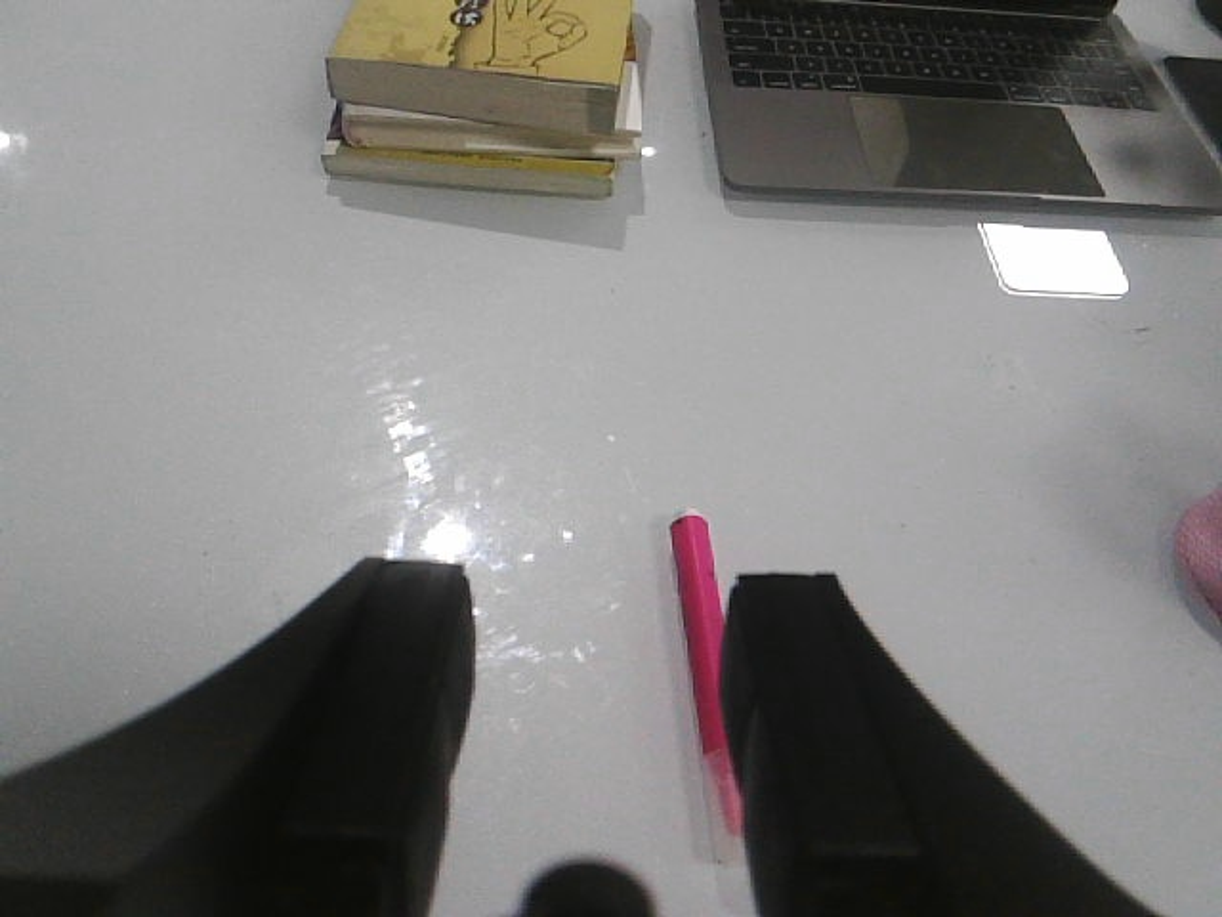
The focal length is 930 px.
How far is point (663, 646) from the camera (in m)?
0.357
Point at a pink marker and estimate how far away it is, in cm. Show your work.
Pixel: (690, 530)
Endpoints: (688, 510), (733, 836)
Apparent size = √((733 - 688)² + (836 - 510)²) = 329 px
Real size ≈ 11.9 cm
Distance from the camera = focal length · real size / apparent size = 930 · 11.9 / 329 = 33.6 cm
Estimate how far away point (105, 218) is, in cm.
46.4
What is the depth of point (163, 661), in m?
0.335
